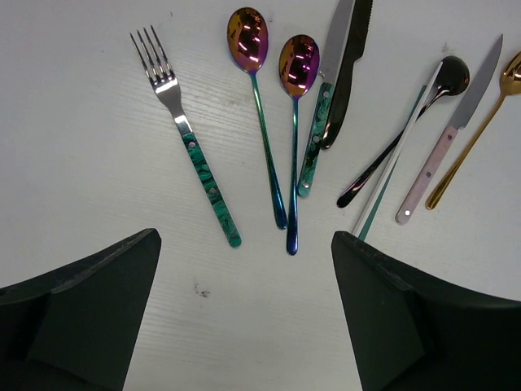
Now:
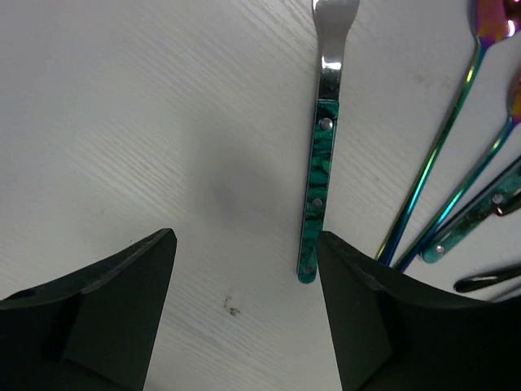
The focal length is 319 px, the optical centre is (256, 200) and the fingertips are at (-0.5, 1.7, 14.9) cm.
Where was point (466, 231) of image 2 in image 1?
[312, 166]
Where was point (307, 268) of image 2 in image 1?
[231, 234]
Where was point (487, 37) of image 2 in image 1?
[251, 69]
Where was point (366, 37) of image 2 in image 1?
[192, 97]
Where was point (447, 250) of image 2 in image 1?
[310, 183]
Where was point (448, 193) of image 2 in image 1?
[289, 151]
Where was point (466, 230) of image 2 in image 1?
[312, 165]
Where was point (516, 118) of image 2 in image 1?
[296, 96]
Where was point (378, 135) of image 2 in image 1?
[228, 139]
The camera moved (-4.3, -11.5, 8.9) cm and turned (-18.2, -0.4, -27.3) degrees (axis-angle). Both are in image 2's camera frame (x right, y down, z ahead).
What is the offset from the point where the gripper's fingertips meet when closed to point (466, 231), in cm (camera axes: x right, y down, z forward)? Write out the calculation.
In image 1: (312, 166)
Lens distortion: small
With the camera's turn undone = (312, 166) rotated by (18.2, 0.4, 27.3) degrees = (353, 94)
Parallax in y = 94 − 231 = -137 px
Pixels from centre = 94 − 200 = -106 px
Depth = (focal length × move down − pixels from centre × move ahead) ÷ parallax = (319 × (-11.5) − (-106) × 8.9) ÷ (-137) = (-3668.5 − (-943.4)) ÷ (-137) = -2725.1 ÷ (-137) = 19.9 cm
Right of the camera = (x − centre x) × depth ÷ focal length = (466 − 256) × 19.9 ÷ 319 = 13.1 cm
Down from the camera = (y − centre y) × depth ÷ focal length = (231 − 200) × 19.9 ÷ 319 = 1.9 cm
From the fingertips = (right, down, depth) − fingertips = (13.1, 1.9, 19.9) − (-0.5, 1.7, 14.9) = (13.6, 0.2, 5.0) cm
Would the fingertips close on that exact spot? no
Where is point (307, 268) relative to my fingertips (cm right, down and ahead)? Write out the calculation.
In image 1: (231, 234)
Lens distortion: small
With the camera's turn undone = (231, 234) rotated by (18.2, 0.4, 27.3) degrees = (244, 120)
Parallax in y = 120 − 268 = -148 px
Pixels from centre = 120 − 200 = -80 px
Depth = (focal length × move down − pixels from centre × move ahead) ÷ parallax = (319 × (-11.5) − (-80) × 8.9) ÷ (-148) = (-3668.5 − (-712)) ÷ (-148) = -2956.5 ÷ (-148) = 20.0 cm
Right of the camera = (x − centre x) × depth ÷ focal length = (307 − 256) × 20.0 ÷ 319 = 3.2 cm
Down from the camera = (y − centre y) × depth ÷ focal length = (268 − 200) × 20.0 ÷ 319 = 4.3 cm
From the fingertips = (right, down, depth) − fingertips = (3.2, 4.3, 20.0) − (-0.5, 1.7, 14.9) = (3.7, 2.6, 5.1) cm
Would the fingertips close on that exact spot? no
